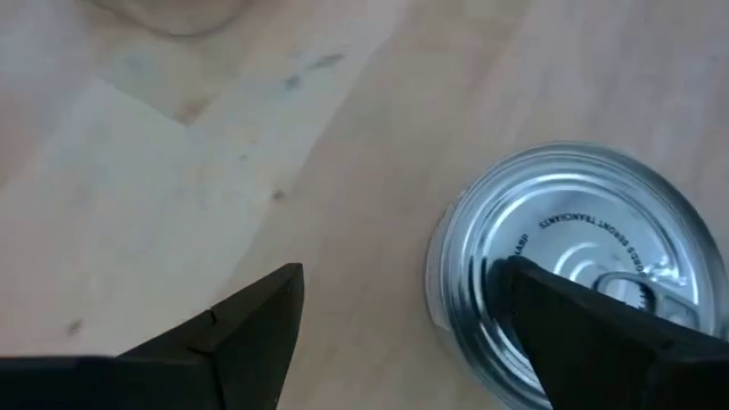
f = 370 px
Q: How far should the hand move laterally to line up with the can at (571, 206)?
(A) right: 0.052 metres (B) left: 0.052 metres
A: (A)
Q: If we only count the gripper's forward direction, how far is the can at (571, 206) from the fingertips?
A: 0.008 metres
